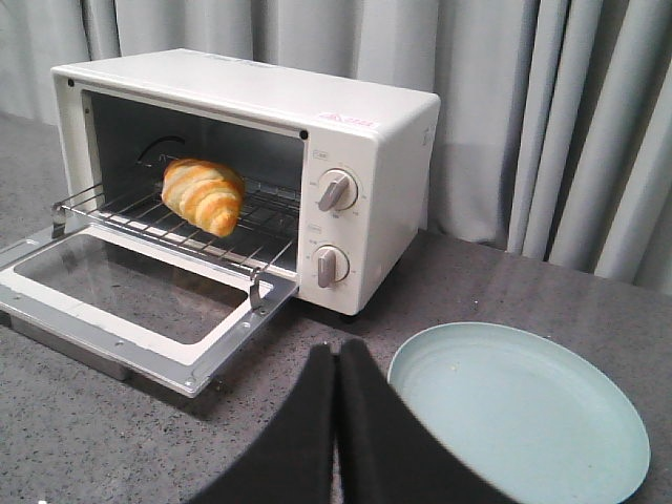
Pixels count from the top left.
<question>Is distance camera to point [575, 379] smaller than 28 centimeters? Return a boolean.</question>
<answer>false</answer>
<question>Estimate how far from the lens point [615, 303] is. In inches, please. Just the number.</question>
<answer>24.2</answer>
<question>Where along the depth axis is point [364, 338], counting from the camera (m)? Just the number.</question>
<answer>0.512</answer>
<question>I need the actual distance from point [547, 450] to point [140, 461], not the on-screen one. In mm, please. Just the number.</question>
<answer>304</answer>
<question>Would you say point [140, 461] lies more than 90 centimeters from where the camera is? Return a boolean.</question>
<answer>false</answer>
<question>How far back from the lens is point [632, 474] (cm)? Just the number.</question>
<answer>37.4</answer>
